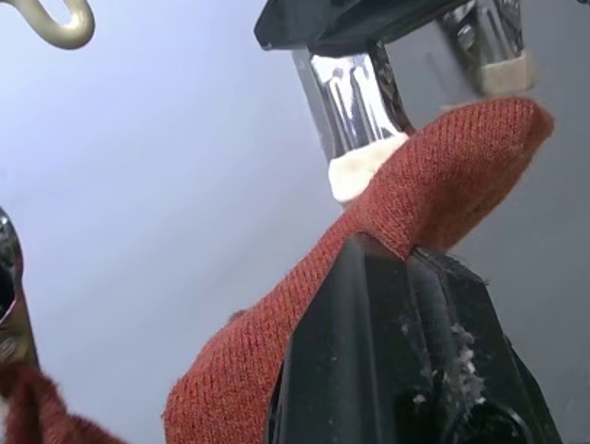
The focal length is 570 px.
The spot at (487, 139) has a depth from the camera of 103 mm.
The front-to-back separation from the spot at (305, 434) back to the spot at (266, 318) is 39 mm.
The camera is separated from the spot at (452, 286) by 75 mm.
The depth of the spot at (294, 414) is 66 mm.
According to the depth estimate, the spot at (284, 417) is 67 mm from the camera.
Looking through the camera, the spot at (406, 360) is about 64 mm away.
